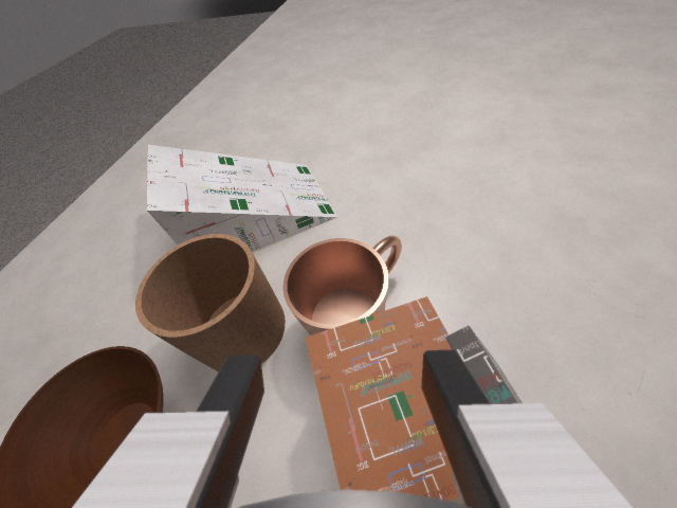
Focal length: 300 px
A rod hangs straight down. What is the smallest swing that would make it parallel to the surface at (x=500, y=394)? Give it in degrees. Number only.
66
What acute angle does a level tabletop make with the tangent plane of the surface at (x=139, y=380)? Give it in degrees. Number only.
55
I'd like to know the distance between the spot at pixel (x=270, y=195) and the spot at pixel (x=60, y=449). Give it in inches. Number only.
11.7
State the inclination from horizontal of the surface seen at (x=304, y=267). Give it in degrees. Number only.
86
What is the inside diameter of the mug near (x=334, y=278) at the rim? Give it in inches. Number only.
3.1
